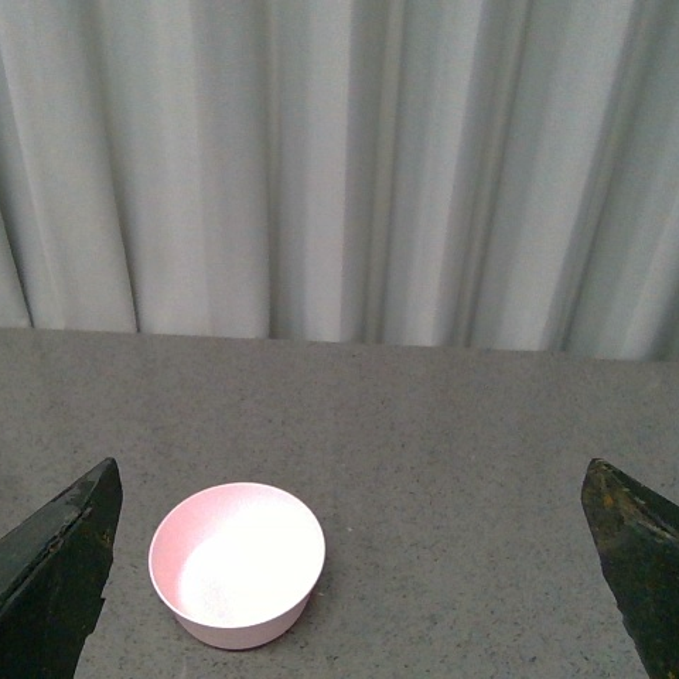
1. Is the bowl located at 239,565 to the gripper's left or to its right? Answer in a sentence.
To grasp the bowl located at 239,565, the jaws have to slide left.
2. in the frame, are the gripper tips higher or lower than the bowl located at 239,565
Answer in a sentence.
In the frame, the gripper tips appear higher than the bowl located at 239,565.
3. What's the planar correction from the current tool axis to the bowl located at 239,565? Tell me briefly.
Go 5.1 centimeters to the left and 28.9 centimeters down.
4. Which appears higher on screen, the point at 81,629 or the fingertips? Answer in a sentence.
In the picture, the fingertips appear higher than the point at 81,629.
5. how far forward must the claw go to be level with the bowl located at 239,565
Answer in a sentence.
For the fingertips to be even with the bowl located at 239,565, the arm must advance 21.1 centimeters.
